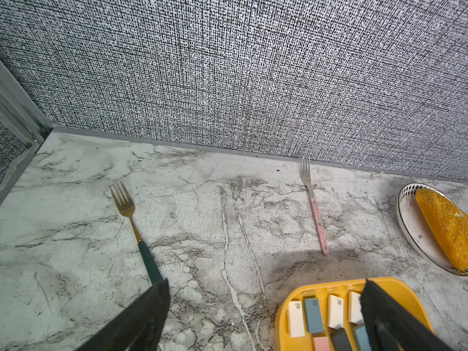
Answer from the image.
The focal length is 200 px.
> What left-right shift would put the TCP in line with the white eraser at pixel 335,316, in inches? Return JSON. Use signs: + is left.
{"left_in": -4.7}
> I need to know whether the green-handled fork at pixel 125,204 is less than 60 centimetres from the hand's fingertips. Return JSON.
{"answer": true}
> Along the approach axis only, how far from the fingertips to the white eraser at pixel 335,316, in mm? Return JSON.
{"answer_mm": 123}
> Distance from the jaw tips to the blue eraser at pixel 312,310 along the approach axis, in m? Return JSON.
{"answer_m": 0.124}
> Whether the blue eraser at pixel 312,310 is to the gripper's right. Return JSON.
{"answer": true}
